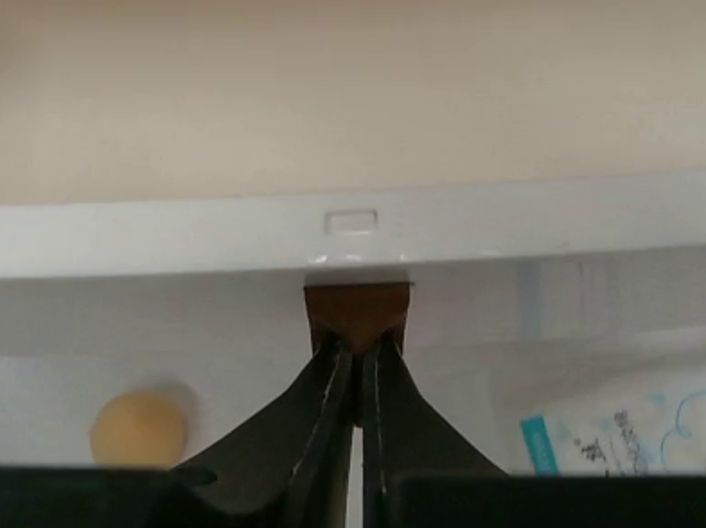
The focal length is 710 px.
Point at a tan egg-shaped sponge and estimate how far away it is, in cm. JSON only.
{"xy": [141, 428], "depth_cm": 29.4}
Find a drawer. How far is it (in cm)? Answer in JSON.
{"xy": [651, 92], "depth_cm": 19.4}
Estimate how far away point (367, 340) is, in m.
0.136
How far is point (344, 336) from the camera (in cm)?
13.5
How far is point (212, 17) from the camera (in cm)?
20.3
